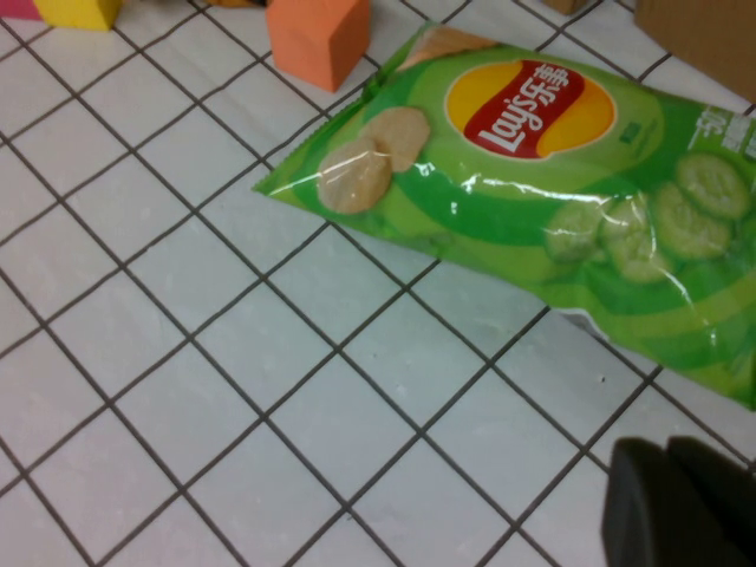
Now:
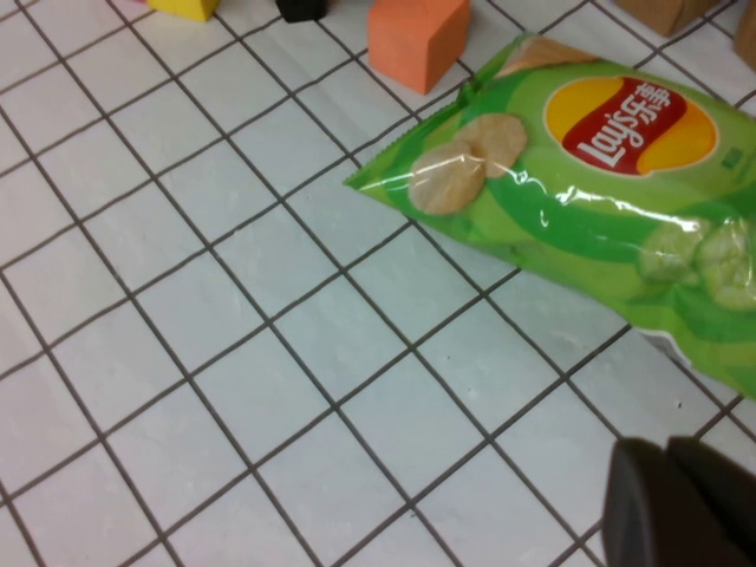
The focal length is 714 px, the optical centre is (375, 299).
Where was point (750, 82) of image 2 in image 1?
[653, 53]
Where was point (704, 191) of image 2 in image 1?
[603, 168]
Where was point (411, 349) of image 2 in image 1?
[337, 350]
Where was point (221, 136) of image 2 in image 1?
[128, 151]
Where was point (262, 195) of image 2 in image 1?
[175, 208]
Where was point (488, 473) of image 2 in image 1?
[421, 466]
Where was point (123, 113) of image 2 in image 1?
[25, 137]
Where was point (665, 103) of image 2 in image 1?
[564, 83]
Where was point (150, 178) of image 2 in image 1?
[57, 201]
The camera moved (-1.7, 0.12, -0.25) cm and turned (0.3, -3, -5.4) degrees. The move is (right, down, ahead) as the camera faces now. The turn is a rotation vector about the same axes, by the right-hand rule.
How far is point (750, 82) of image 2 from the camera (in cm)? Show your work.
Match in image 1: (653, 53)
Lens distortion: small
Without the rotation = (653, 53) rotated by (-0.3, 3, 5.4) degrees = (719, 81)
Disparity in x = 719 - 750 = -31 px
Pixels from centre = 719 - 375 = 344 px
Depth = (focal length * move right - pixels from centre * move ahead) / disparity = (714 * (-1.7) - 344 * (-0.25)) / (-31) = (-1213.8 - (-86)) / (-31) = -1127.8 / (-31) = 36.4 cm
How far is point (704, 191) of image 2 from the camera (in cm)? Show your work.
Match in image 1: (603, 168)
Lens distortion: small
Without the rotation = (603, 168) rotated by (-0.3, 3, 5.4) degrees = (656, 194)
Disparity in x = 656 - 704 = -48 px
Pixels from centre = 656 - 375 = 281 px
Depth = (focal length * move right - pixels from centre * move ahead) / disparity = (714 * (-1.7) - 281 * (-0.25)) / (-48) = (-1213.8 - (-70.25)) / (-48) = -1143.55 / (-48) = 23.8 cm
